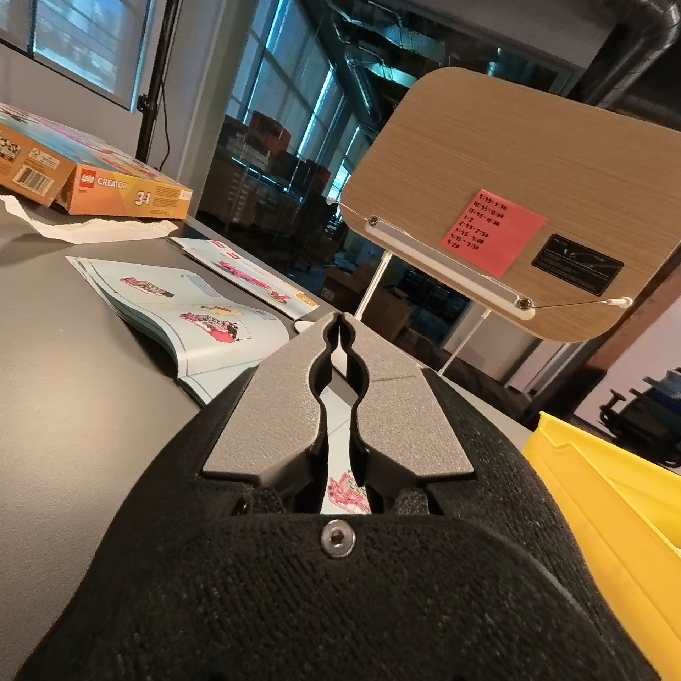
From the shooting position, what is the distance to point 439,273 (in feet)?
1.079

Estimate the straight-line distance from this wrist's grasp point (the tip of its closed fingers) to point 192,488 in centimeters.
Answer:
10.7

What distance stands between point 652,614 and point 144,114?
1134 millimetres

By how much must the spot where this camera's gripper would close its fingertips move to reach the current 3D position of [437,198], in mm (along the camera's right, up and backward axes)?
(116, 157, -190)

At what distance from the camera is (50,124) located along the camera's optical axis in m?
0.412

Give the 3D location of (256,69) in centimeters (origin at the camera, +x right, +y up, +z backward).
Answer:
(-98.4, 319.3, -336.5)

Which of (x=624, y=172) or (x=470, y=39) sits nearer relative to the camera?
(x=624, y=172)

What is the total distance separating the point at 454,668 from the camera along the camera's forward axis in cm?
3.8

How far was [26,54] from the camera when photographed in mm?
1974

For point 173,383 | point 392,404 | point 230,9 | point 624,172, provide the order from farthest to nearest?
point 230,9 → point 624,172 → point 173,383 → point 392,404

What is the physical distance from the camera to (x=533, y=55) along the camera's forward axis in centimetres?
203.2

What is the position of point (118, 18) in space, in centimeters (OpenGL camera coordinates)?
(-180.5, 261.4, -232.0)

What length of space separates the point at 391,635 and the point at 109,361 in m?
0.224

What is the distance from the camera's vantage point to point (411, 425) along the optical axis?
7.6cm

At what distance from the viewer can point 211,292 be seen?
0.354m

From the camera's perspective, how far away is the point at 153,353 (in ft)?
0.719

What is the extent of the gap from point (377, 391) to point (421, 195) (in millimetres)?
337

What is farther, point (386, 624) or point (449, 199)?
point (449, 199)

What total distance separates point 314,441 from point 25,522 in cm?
12.8

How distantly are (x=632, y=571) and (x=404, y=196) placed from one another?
0.368m

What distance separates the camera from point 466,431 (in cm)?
7.4

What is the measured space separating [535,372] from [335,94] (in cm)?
530.2

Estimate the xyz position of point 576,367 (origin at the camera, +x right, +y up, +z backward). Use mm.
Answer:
(1903, -221, -2300)

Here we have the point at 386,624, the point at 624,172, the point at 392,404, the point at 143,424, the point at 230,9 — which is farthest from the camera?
the point at 230,9

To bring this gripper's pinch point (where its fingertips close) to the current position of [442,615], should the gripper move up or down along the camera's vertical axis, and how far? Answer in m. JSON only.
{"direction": "down", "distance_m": 0.054}

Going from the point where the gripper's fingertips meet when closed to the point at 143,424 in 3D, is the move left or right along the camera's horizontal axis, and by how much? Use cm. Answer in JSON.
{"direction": "left", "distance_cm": 11.4}

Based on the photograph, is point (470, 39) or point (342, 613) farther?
point (470, 39)
